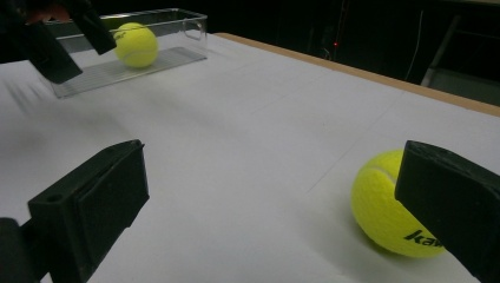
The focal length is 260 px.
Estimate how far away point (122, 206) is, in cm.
7.3
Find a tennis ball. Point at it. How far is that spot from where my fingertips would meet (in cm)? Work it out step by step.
Where the fingertips would meet: pixel (269, 156), depth: about 11.2 cm
Tennis ball: pixel (388, 222), depth: about 14.2 cm
Forward = object depth - fingertip depth = 14.2 - 11.2 = 3.0 cm
Right of the fingertips: about 6.8 cm
Down from the fingertips: about 3.8 cm
Distance = sqrt(forward^2 + right^2 + down^2) = sqrt(3.0^2 + 6.8^2 + 3.8^2) = 8.3 cm
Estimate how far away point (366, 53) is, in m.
1.574
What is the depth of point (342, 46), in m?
1.727
